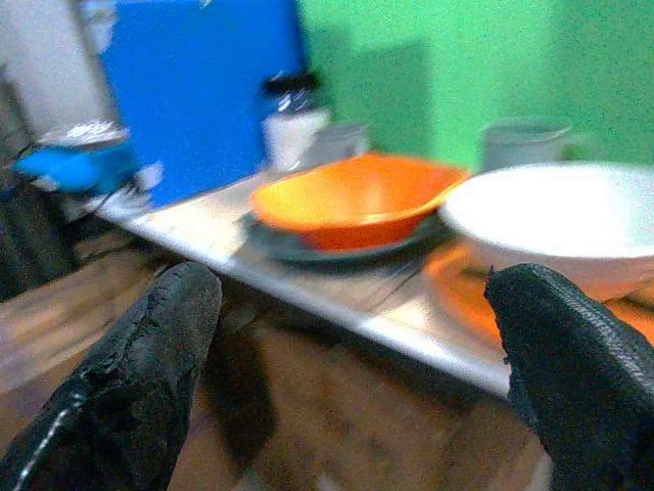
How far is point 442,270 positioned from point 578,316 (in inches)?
11.43

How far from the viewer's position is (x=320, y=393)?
0.616 meters

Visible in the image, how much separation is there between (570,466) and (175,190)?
27.00 inches

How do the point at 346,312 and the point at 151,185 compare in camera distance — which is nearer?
the point at 346,312

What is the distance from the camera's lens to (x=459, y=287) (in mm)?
331

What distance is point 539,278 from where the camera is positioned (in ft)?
0.279

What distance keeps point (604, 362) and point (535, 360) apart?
1.7cm

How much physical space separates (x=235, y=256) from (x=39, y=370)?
0.459 meters

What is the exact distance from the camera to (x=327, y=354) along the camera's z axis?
561mm

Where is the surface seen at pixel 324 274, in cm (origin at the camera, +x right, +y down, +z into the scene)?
(0.0, 3.0, 38.5)

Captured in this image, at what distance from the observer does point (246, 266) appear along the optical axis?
0.435 m

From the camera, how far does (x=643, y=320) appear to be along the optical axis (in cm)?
27.8

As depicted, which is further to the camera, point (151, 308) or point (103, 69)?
point (103, 69)

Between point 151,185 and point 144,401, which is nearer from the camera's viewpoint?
point 144,401

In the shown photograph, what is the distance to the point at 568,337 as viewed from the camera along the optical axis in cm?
7.2

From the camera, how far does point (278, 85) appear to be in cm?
70.3

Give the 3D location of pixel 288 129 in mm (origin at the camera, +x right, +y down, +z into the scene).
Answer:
(-59, -187, 693)

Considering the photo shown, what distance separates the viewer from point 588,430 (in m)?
0.067

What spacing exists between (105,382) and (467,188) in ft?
1.101

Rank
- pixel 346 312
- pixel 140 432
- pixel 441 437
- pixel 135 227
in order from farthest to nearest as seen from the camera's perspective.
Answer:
pixel 135 227, pixel 441 437, pixel 346 312, pixel 140 432

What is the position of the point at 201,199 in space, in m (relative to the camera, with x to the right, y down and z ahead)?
(-0.191, -0.065, 0.652)

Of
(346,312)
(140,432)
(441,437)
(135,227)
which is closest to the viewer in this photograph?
(140,432)

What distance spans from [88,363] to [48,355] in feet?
2.598
